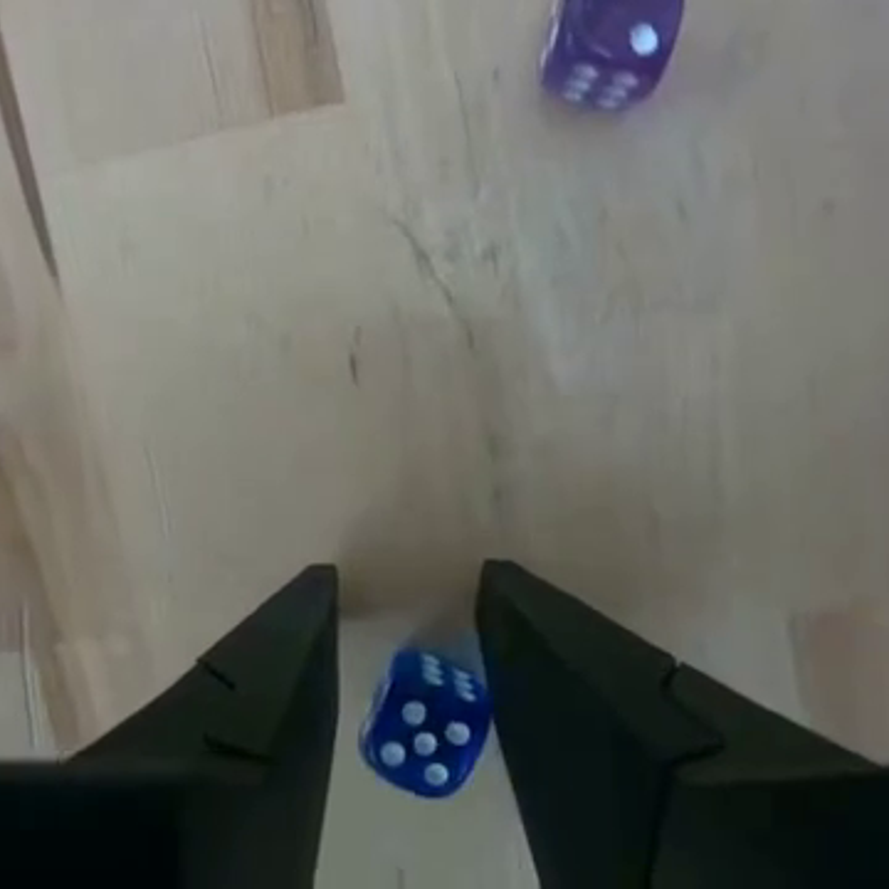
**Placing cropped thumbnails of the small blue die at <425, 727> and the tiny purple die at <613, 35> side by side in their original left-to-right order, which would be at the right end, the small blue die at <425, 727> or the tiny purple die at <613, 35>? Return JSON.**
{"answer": "the tiny purple die"}

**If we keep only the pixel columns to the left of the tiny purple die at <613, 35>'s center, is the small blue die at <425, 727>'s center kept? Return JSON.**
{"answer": "yes"}

